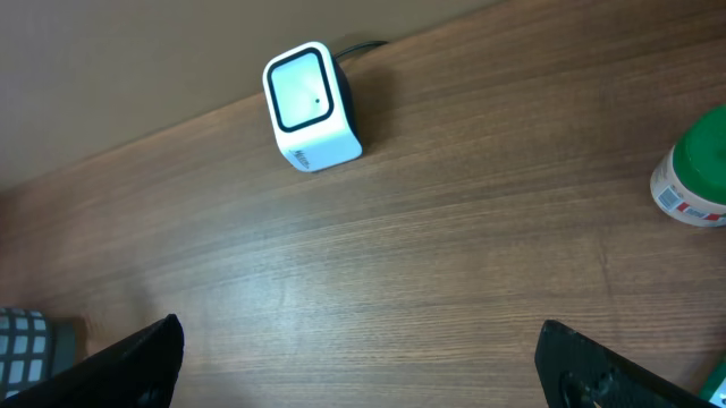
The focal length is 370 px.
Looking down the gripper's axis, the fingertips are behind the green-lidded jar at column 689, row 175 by 16cm.
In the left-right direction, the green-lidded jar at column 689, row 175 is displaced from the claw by 22cm to the right.
